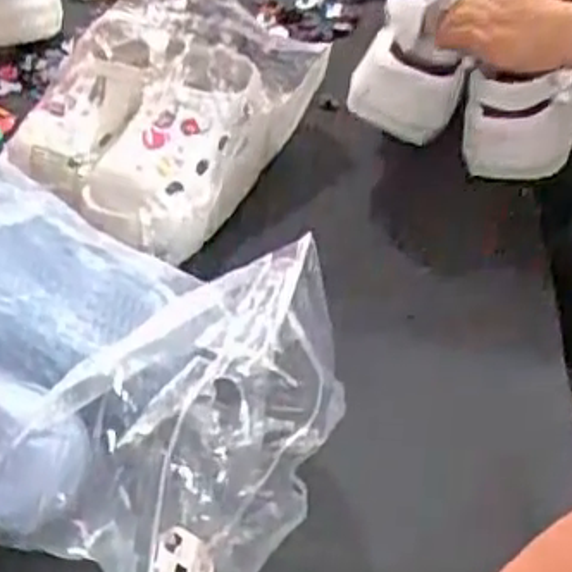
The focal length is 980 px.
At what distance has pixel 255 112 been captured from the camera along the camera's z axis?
100.2 centimetres

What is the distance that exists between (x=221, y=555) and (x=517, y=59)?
0.55 m

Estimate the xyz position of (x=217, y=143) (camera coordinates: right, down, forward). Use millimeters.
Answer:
(-65, -132, 947)

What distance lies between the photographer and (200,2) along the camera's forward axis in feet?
3.27

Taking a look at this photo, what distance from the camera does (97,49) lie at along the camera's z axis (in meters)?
0.99

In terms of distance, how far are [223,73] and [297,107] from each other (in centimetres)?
11.7

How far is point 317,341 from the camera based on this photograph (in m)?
0.69

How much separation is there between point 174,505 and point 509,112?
53.9cm

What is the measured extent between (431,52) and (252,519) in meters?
0.50

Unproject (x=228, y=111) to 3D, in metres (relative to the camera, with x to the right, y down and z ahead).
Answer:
(-0.056, -0.163, 0.957)

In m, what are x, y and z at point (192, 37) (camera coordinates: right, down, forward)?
(-0.096, -0.245, 1.017)

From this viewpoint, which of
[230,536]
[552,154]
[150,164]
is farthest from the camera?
[552,154]

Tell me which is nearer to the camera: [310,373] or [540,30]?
[310,373]

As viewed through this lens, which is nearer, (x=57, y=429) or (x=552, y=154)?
(x=57, y=429)

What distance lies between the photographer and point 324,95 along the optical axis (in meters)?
1.09

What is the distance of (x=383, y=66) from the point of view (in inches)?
37.17

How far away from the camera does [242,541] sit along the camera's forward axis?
641mm

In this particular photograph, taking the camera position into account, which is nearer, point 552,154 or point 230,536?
point 230,536

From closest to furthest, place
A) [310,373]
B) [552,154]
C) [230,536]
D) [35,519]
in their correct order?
[35,519] < [230,536] < [310,373] < [552,154]

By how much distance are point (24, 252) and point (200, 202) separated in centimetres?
24.6

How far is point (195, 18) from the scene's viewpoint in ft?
3.29

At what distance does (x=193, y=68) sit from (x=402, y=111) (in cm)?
20.0

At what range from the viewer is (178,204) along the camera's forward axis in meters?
0.89
